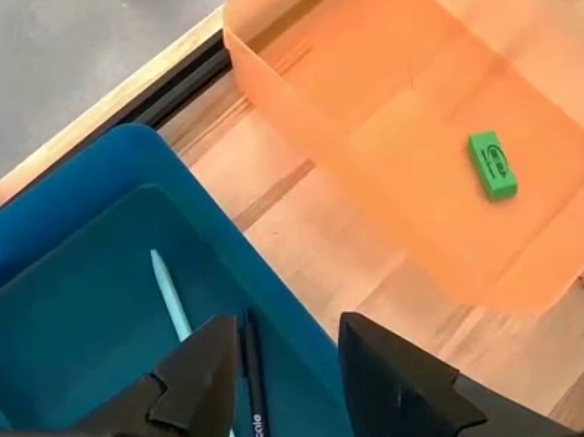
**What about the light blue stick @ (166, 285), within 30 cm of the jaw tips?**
yes

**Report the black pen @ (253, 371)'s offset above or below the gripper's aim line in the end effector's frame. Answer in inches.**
For the arm to point straight at the black pen @ (253, 371), its up/down shift in the gripper's frame is 4.6 in down.

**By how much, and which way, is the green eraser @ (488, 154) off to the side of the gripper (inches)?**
Maybe 6.1 in to the right.

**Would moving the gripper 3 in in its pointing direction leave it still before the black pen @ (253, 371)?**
yes

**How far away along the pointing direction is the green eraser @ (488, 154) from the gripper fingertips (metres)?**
0.242 m from the fingertips.

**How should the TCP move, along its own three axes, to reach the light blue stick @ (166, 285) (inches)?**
The gripper should go 2.6 in to the left, 2.7 in down and 7.3 in forward.

